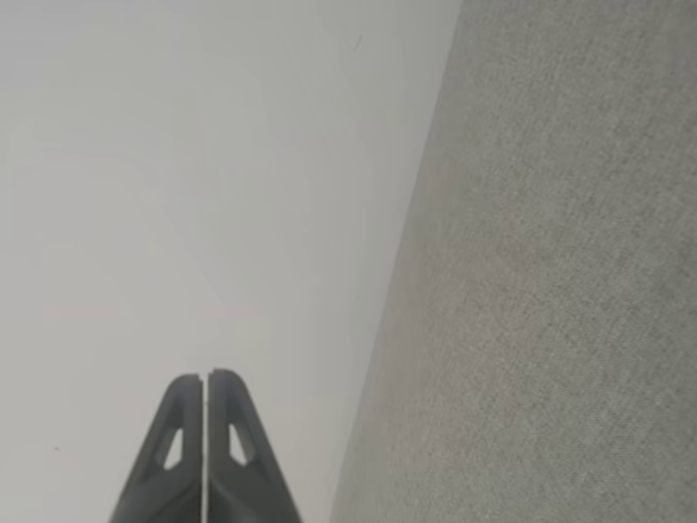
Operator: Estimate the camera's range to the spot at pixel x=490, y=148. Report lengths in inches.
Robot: 12.3
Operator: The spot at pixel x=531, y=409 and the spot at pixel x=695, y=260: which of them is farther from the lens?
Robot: spot at pixel x=531, y=409
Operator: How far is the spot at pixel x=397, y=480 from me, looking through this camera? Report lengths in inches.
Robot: 15.6
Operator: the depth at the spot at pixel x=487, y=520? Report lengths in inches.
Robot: 11.0
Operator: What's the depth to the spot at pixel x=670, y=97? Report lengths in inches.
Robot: 7.9
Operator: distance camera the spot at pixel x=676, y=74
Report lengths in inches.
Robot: 7.8
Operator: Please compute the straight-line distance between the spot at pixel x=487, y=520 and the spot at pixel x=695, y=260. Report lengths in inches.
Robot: 6.0
